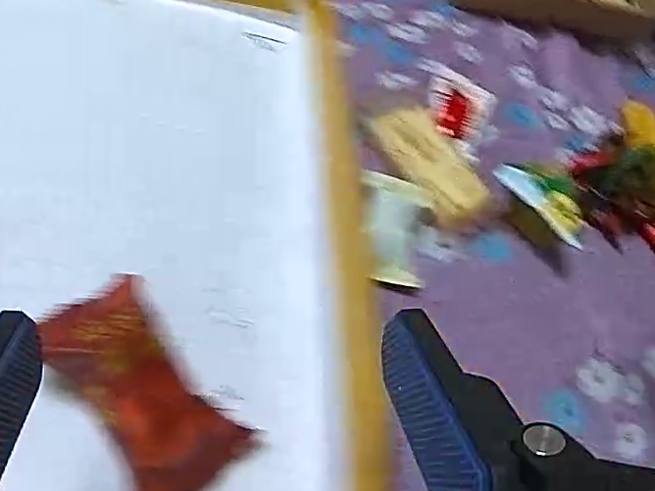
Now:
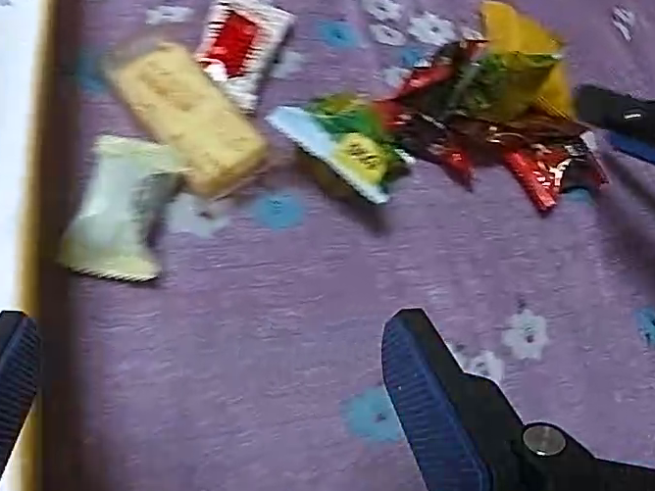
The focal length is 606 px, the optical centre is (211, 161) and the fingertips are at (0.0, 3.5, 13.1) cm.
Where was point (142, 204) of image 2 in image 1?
[407, 229]
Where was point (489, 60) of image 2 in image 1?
[646, 149]
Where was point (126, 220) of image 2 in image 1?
[400, 240]
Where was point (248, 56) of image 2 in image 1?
[465, 123]
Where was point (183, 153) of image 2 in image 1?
[430, 193]
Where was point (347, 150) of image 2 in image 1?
[554, 205]
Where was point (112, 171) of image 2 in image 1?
[385, 199]
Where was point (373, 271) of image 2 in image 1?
[559, 304]
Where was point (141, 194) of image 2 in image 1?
[406, 221]
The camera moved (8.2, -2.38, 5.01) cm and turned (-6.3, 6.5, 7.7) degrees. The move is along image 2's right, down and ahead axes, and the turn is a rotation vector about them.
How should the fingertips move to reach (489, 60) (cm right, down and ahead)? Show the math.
In image 1: (646, 149)
Lens distortion: too large to triangulate
Depth by eye ≈ 25.2 cm
Right of the camera ≈ 12.7 cm
Down from the camera ≈ -4.6 cm
Offset = (right, down, depth) - fingertips = (12.7, -4.6, 25.2) - (0.0, 3.5, 13.1) = (12.7, -8.1, 12.1) cm
Between the fingers? no
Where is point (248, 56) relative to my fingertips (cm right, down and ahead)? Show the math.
In image 1: (465, 123)
Lens distortion: too large to triangulate
Depth by eye ≈ 27.2 cm
Right of the camera = (x - centre x) × depth / focal length = (248 - 211) × 27.2 / 606 = 1.7 cm
Down from the camera = (y - centre y) × depth / focal length = (56 - 161) × 27.2 / 606 = -4.7 cm
Offset = (right, down, depth) - fingertips = (1.7, -4.7, 27.2) - (0.0, 3.5, 13.1) = (1.7, -8.2, 14.1) cm
Between the fingers? no
